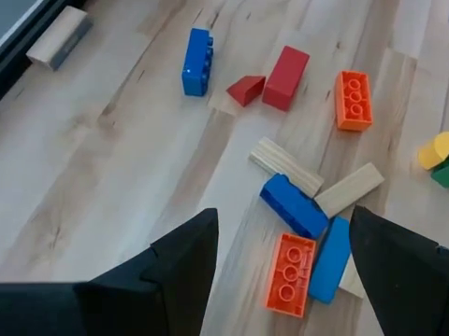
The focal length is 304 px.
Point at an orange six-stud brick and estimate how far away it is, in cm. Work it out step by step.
Pixel: (354, 100)
Edges: (335, 101), (370, 101)
Size in the image = 370 - 335 = 35 px
Physical size ≈ 3.8 cm
Distance = focal length * physical size / size in the image = 304 * 3.8 / 35 = 33.0 cm
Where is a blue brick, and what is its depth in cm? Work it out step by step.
Pixel: (197, 60)
Edges: (192, 95), (202, 28)
Size in the image = sqrt((202 - 192)^2 + (95 - 28)^2) = 68 px
Physical size ≈ 7.3 cm
Distance = focal length * physical size / size in the image = 304 * 7.3 / 68 = 32.6 cm
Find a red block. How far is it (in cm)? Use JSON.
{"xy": [286, 76], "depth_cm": 31.8}
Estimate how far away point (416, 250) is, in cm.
7.1
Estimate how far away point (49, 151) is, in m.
0.292
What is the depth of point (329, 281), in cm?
26.4
